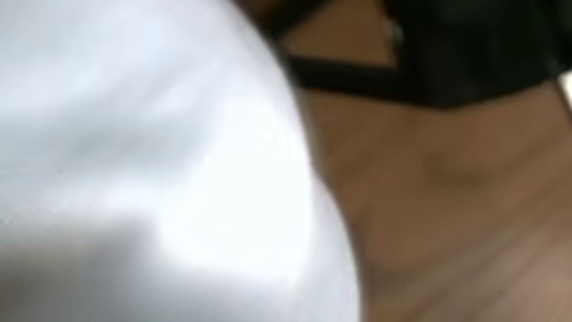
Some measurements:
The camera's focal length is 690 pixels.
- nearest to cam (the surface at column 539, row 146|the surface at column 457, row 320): surface at column 457, row 320
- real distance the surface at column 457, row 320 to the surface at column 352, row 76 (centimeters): 18.5
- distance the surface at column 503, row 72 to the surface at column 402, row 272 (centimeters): 16.2
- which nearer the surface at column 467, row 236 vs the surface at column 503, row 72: surface at column 503, row 72
